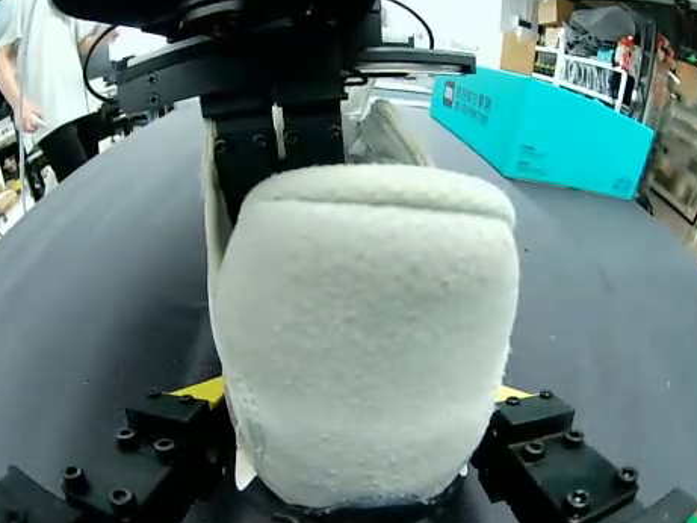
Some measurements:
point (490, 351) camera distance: 2.4 inches.
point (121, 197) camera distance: 11.3 inches.
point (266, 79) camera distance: 3.3 inches.
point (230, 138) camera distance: 3.8 inches.
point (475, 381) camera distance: 2.4 inches.
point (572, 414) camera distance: 2.5 inches.
